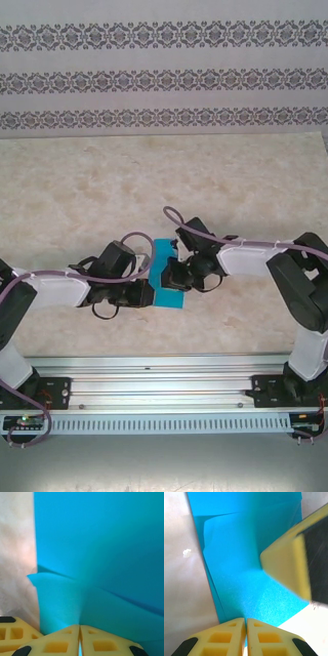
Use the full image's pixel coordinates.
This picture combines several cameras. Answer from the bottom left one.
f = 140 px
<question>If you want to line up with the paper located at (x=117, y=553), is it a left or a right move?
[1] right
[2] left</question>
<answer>[1] right</answer>
